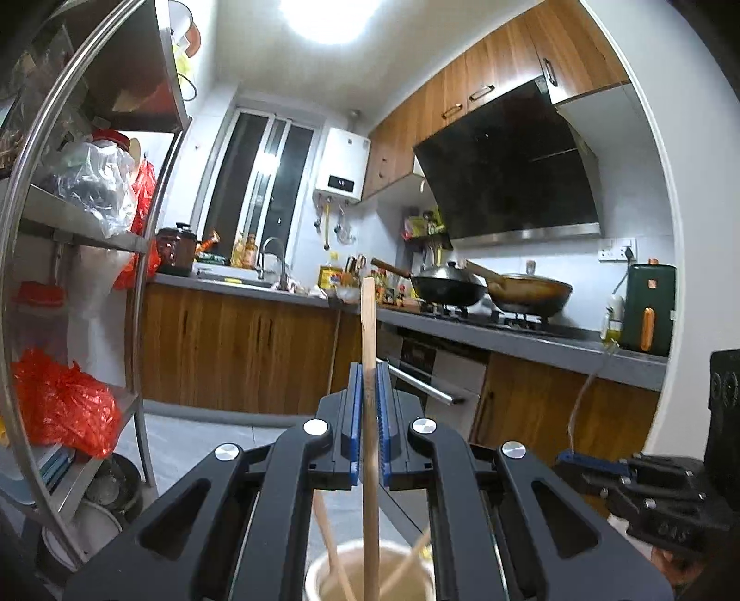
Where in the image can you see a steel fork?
not found
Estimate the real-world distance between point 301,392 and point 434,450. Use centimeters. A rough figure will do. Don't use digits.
one hundred fifty-eight centimetres
